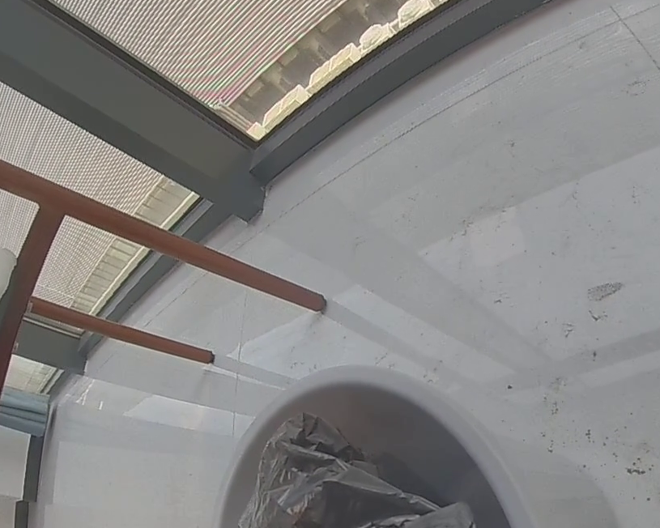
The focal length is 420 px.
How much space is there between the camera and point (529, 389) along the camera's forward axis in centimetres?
36.3

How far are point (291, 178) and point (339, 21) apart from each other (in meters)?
0.340

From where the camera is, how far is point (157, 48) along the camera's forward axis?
85.2 centimetres

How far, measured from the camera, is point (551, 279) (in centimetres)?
40.0

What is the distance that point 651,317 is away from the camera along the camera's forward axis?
30.4cm

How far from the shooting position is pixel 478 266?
0.479 m

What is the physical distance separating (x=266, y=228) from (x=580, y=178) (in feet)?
2.146

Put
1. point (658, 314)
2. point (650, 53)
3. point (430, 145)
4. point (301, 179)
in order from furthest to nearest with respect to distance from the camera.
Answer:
1. point (301, 179)
2. point (430, 145)
3. point (650, 53)
4. point (658, 314)

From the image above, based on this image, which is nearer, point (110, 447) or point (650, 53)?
point (650, 53)

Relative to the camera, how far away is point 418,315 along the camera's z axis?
51.3cm

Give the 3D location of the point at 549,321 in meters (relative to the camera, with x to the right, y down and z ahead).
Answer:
(0.220, 0.055, 0.380)

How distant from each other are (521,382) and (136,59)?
921mm

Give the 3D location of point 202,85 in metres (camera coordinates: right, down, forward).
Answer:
(-0.289, -0.387, 0.923)

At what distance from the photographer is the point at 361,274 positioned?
2.065 ft

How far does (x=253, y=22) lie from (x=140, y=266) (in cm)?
89.5

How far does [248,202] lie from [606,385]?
0.810m

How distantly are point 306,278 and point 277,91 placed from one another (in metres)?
0.462

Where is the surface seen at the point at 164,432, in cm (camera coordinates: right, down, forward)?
(-39.1, 36.0, 91.6)

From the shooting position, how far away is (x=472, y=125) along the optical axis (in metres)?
0.608

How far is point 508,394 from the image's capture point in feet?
1.239

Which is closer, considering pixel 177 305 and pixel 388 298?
pixel 388 298

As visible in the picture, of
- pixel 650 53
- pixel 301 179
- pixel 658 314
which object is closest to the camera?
pixel 658 314

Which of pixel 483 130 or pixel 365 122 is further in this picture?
pixel 365 122
